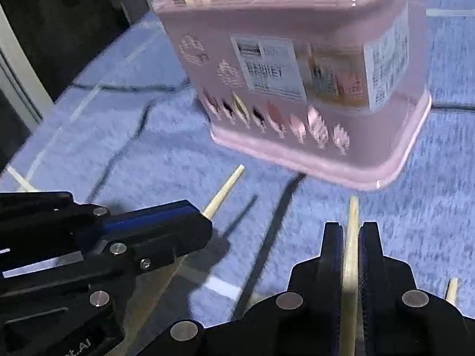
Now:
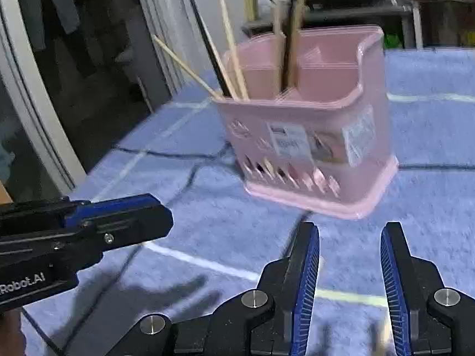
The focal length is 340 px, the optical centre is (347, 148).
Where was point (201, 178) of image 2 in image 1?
[154, 120]
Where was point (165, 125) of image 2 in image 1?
[127, 51]
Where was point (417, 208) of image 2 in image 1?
[469, 177]
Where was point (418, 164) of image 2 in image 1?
[460, 104]
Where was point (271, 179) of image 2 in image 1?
[244, 123]
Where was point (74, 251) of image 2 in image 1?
on the gripper
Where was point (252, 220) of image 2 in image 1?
[217, 186]
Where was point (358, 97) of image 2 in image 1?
out of view
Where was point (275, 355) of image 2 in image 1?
on the gripper
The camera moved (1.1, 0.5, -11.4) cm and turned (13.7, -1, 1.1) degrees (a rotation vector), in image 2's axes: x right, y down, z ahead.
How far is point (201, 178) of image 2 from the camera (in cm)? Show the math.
Match in image 1: (154, 120)
Lens distortion: too large to triangulate
Estimated depth ~ 37.2 cm
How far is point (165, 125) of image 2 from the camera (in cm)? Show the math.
Match in image 1: (127, 51)
Lens distortion: too large to triangulate
Estimated depth ~ 53.4 cm
